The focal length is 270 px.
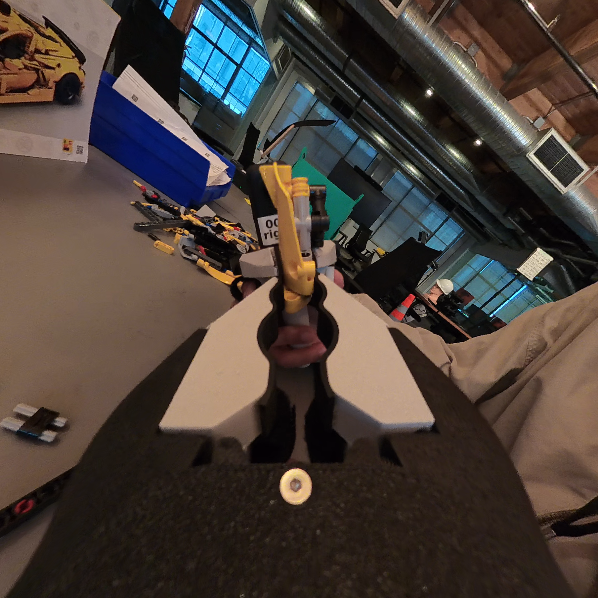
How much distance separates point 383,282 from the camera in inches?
55.16

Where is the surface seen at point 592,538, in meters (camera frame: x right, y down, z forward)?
(0.228, 0.187, 0.202)

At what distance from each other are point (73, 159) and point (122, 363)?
14.40 inches

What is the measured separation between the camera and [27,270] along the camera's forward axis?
20.6 centimetres

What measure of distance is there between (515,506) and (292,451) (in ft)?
0.666

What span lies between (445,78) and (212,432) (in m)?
4.148

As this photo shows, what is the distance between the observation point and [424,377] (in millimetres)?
76

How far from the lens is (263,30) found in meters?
4.747

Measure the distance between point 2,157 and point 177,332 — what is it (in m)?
0.281

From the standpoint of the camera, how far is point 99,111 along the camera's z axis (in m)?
0.455

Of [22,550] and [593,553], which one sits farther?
[593,553]

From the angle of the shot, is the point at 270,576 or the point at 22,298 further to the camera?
the point at 22,298

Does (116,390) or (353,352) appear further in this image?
(116,390)

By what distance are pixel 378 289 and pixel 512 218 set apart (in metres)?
4.897

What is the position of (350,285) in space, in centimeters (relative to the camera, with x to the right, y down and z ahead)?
(24.8, -5.9, 127.1)

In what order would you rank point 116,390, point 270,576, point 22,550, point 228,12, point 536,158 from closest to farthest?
point 270,576, point 22,550, point 116,390, point 536,158, point 228,12

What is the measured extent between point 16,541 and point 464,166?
226.54 inches

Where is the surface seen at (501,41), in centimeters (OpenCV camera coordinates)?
(231.9, -292.9, 305.9)

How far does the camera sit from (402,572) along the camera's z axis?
0.039 m

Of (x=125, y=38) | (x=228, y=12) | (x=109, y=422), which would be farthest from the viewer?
(x=228, y=12)

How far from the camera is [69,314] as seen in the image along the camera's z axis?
0.654 ft

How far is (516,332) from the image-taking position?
35.9cm

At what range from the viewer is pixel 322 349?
0.240 m
